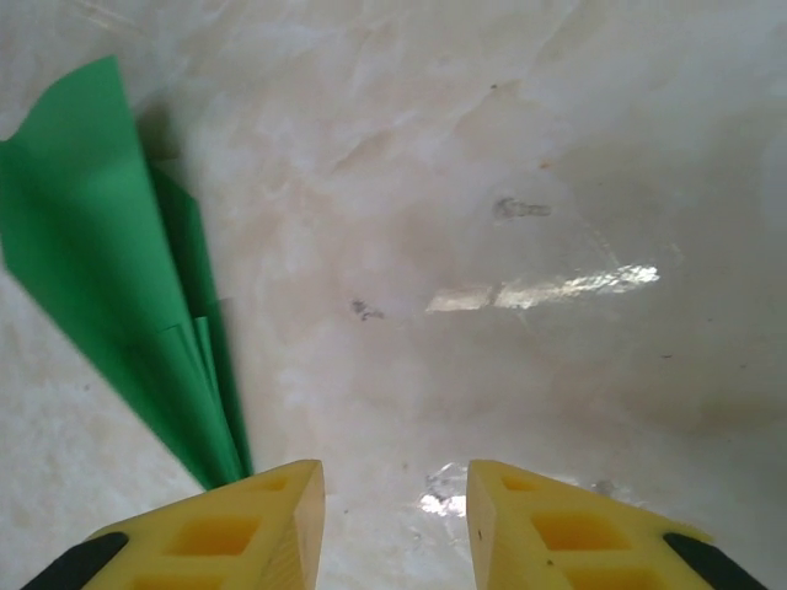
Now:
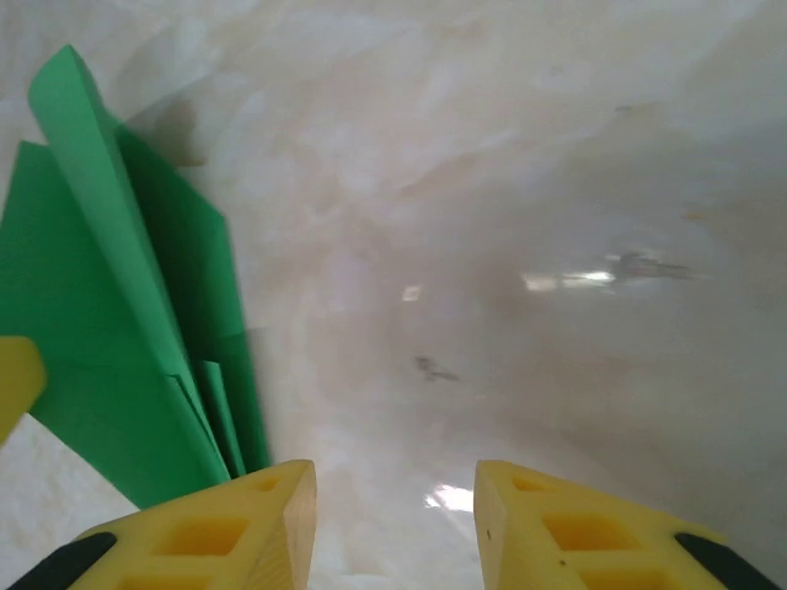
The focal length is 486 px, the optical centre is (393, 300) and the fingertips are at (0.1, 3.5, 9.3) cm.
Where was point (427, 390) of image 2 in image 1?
[361, 328]
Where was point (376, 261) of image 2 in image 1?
[319, 226]
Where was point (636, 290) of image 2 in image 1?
[510, 228]
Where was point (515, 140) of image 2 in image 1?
[417, 118]
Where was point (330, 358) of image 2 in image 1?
[285, 312]
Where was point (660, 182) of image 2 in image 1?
[522, 142]
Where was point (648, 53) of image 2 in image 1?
[509, 43]
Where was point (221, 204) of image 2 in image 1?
[194, 190]
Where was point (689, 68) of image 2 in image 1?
[538, 52]
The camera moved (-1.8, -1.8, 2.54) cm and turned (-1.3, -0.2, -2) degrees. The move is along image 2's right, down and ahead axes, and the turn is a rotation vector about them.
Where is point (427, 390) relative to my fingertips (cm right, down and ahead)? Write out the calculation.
Match in image 1: (361, 328)
Lens distortion: small
Without the rotation = (361, 328) rotated by (1.3, 0.2, 2) degrees = (362, 316)
Parallax in y = 316 - 390 = -74 px
Pixels from centre = 316 - 300 = 16 px
Depth = (focal length * move down - pixels from centre * move ahead) / parallax = (486 * (-1.8) - 16 * 2.54) / (-74) = (-874.8 - 40.64) / (-74) = -915.44 / (-74) = 12.4 cm
Right of the camera = (x - centre x) * depth / focal length = (427 - 393) * 12.4 / 486 = 0.9 cm
Down from the camera = (y - centre y) * depth / focal length = (390 - 300) * 12.4 / 486 = 2.3 cm
From the fingertips = (right, down, depth) - fingertips = (0.9, 2.3, 12.4) - (0.1, 3.5, 9.3) = (0.8, -1.2, 3.1) cm
Between the fingers? no
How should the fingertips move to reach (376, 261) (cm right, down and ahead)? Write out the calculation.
Match in image 1: (319, 226)
Lens distortion: small
Without the rotation = (319, 226) rotated by (1.3, 0.2, 2) degrees = (323, 212)
Parallax in x = 323 - 376 = -53 px
Pixels from centre = 323 - 393 = -70 px
Depth = (focal length * move right - pixels from centre * move ahead) / parallax = (486 * (-1.8) - (-70) * 2.54) / (-53) = (-874.8 - (-177.8)) / (-53) = -697 / (-53) = 13.2 cm
Right of the camera = (x - centre x) * depth / focal length = (376 - 393) * 13.2 / 486 = -0.5 cm
Down from the camera = (y - centre y) * depth / focal length = (261 - 300) * 13.2 / 486 = -1.1 cm
From the fingertips = (right, down, depth) - fingertips = (-0.5, -1.1, 13.2) - (0.1, 3.5, 9.3) = (-0.6, -4.6, 3.9) cm
Between the fingers? no
